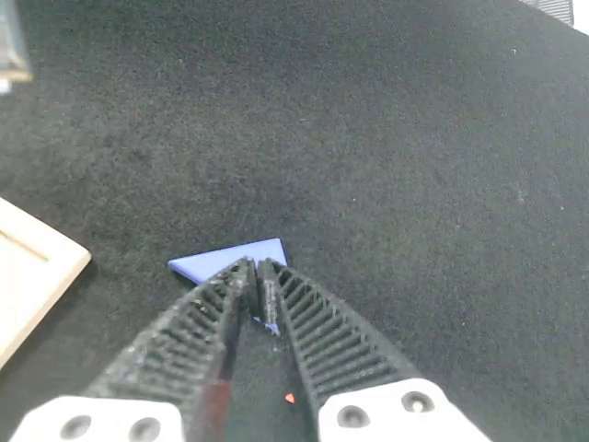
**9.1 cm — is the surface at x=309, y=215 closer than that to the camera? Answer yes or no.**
no

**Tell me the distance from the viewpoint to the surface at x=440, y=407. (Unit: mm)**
approximately 76 mm

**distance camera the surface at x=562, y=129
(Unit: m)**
approximately 0.261 m

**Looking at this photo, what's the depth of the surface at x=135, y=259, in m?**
approximately 0.176 m

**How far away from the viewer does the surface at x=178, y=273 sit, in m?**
approximately 0.177 m

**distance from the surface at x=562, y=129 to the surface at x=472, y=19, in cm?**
approximately 9.3 cm

